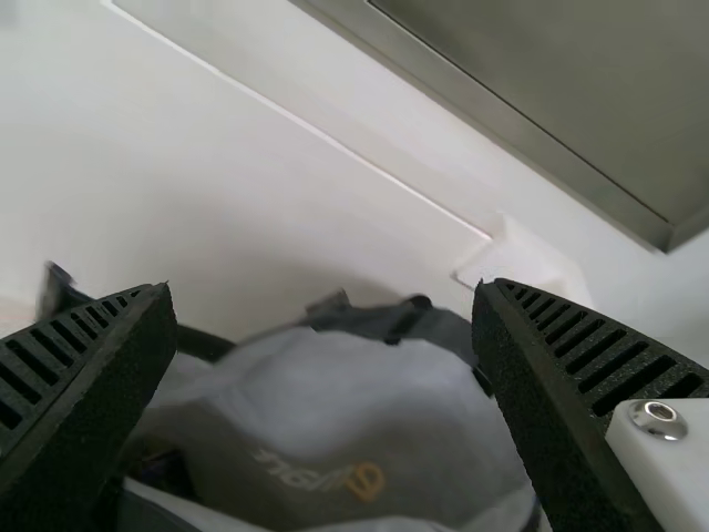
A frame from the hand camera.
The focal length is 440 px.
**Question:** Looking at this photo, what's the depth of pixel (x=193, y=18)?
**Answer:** 41.0 centimetres.

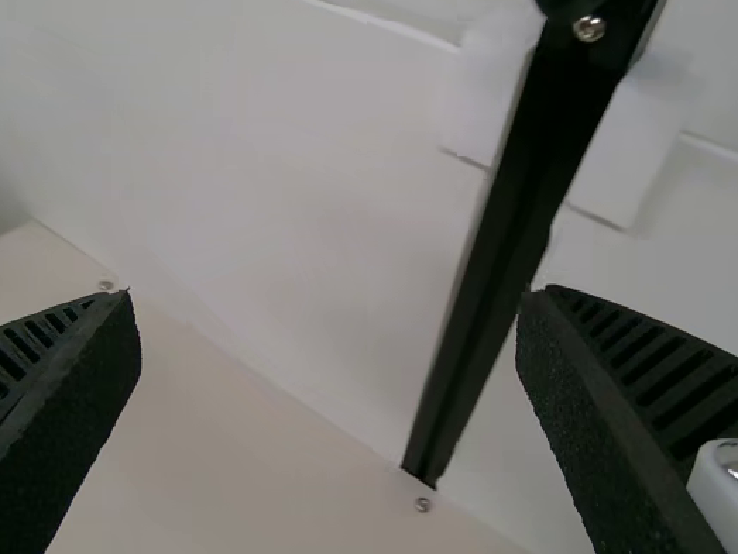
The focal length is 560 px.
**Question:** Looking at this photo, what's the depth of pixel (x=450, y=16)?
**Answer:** 27.7 centimetres.

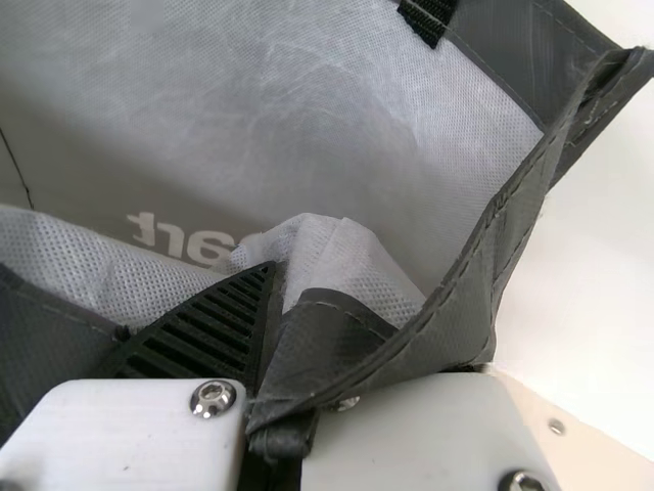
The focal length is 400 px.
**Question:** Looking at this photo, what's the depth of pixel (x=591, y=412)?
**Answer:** 37.1 centimetres.

